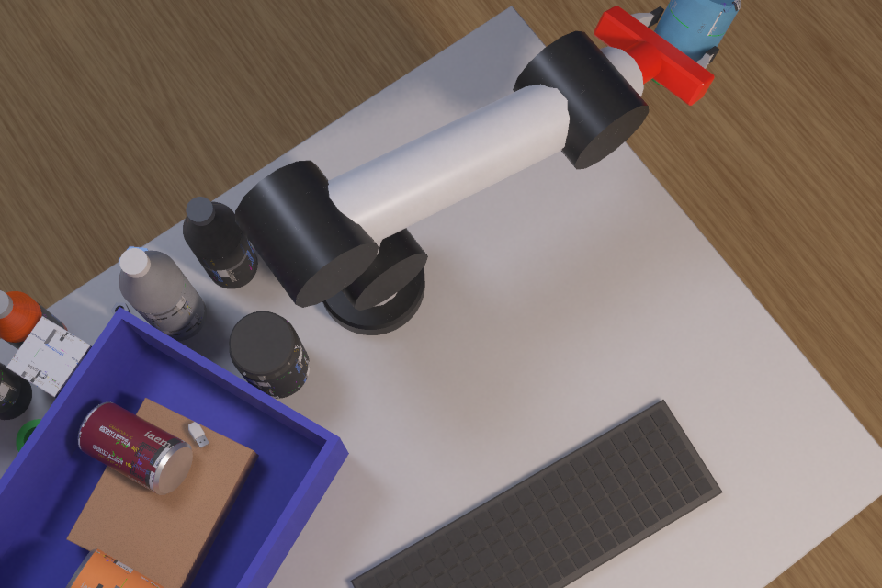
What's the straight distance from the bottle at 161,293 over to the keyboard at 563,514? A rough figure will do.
0.5 metres
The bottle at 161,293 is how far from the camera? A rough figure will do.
1.3 metres
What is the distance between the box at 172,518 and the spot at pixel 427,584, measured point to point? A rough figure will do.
0.3 metres
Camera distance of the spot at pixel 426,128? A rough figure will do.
1.5 metres
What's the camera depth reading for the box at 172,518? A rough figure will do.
1.3 metres
